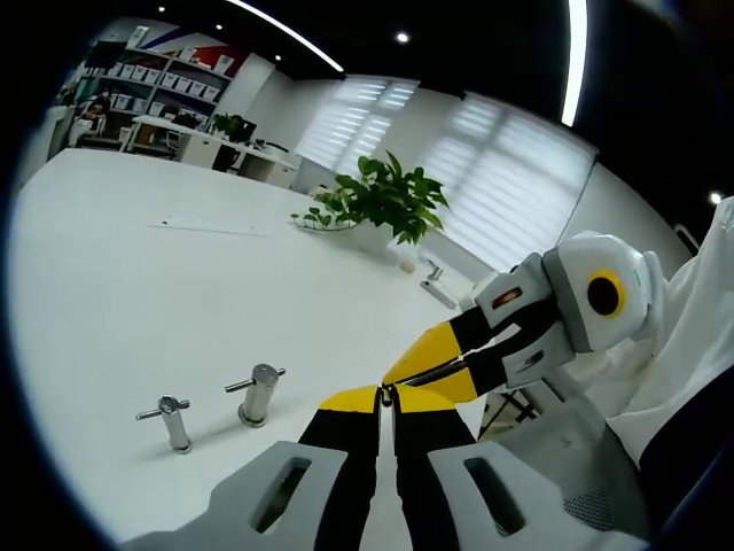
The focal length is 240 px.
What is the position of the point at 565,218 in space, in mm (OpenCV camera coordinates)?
(1794, -600, 1821)

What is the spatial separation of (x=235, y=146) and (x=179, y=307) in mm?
3094

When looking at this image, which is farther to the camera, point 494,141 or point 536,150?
point 494,141

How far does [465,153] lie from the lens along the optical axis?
2.275 metres

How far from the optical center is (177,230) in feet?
1.016

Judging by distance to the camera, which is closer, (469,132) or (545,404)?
(545,404)

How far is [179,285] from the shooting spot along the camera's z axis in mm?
229

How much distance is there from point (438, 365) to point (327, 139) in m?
3.876

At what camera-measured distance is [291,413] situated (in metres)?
0.193

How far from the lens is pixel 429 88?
2.399 m

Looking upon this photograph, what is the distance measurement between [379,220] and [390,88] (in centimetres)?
322.7

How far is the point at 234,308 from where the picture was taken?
0.266m

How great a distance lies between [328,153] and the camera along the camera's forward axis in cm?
317.0

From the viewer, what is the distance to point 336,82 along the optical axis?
10.590 ft

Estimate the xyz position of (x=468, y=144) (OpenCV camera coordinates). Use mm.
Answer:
(947, -1494, 2251)

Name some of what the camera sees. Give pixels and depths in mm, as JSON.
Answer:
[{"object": "short upright silver metal pin", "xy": [259, 396], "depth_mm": 145}]

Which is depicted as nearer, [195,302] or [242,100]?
[195,302]

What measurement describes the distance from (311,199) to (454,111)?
226.9 cm
